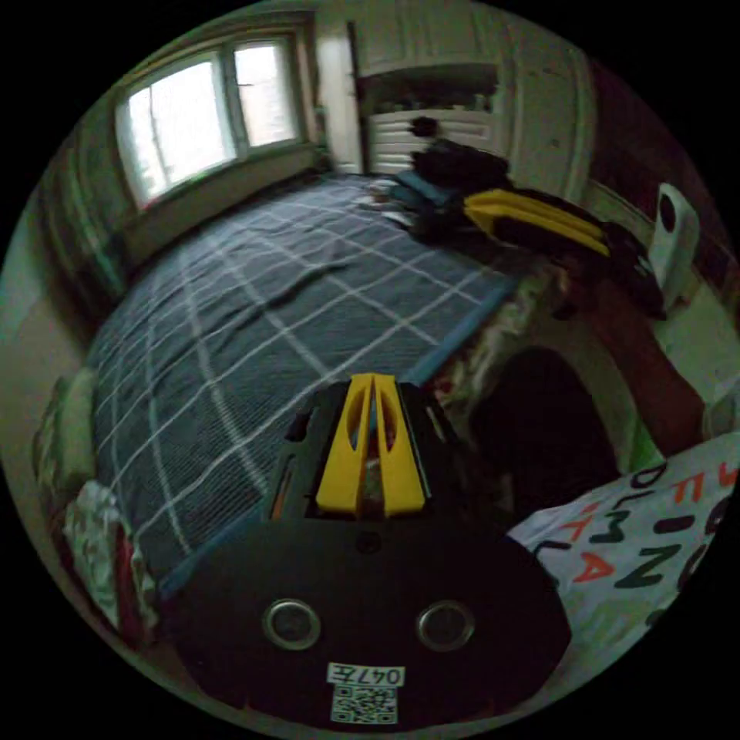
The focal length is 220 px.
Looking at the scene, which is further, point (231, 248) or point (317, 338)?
point (231, 248)

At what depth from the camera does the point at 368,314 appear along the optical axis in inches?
18.15

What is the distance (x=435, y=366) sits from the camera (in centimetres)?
37.5

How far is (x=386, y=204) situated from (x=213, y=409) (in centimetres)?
107.2

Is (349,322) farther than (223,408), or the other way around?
(349,322)

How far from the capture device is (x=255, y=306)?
500 millimetres

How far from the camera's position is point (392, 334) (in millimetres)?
426

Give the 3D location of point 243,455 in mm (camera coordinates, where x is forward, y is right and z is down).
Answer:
(299, -205, 124)

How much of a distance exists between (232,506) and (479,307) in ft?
2.071

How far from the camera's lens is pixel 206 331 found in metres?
0.461

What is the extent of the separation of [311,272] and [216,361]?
0.351 metres

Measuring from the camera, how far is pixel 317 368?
38.7 centimetres

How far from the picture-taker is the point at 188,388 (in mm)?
371

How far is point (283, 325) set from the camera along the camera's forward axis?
1.487 feet

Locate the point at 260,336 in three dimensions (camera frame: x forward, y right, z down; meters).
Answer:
(0.438, -0.246, -0.089)

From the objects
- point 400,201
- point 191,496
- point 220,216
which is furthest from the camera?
point 220,216

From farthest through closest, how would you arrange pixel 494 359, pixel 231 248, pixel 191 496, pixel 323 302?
pixel 231 248
pixel 323 302
pixel 494 359
pixel 191 496

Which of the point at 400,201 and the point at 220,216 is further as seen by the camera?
the point at 220,216

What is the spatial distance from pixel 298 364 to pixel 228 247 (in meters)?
0.869

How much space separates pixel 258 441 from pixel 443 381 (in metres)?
0.324

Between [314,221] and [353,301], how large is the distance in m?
0.678

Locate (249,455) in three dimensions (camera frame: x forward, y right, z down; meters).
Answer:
(0.298, -0.194, 0.123)

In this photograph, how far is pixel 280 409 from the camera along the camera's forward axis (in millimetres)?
342
